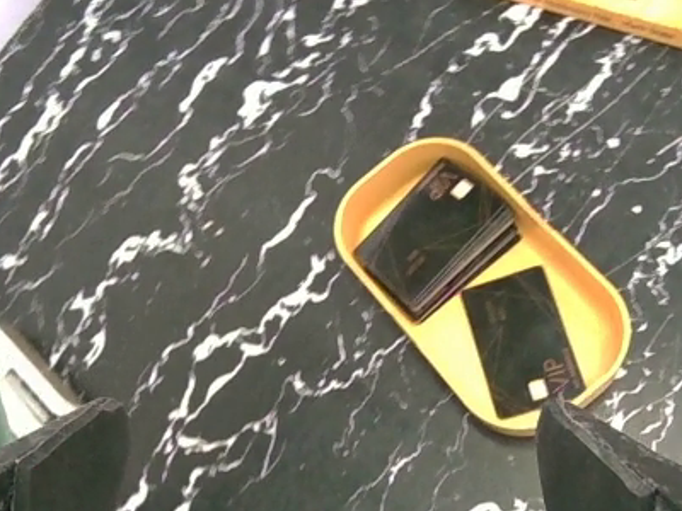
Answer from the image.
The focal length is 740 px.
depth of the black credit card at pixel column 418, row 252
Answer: Approximately 0.452 m
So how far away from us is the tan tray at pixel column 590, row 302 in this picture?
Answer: Approximately 0.432 m
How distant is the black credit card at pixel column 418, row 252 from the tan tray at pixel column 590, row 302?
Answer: Approximately 0.106 m
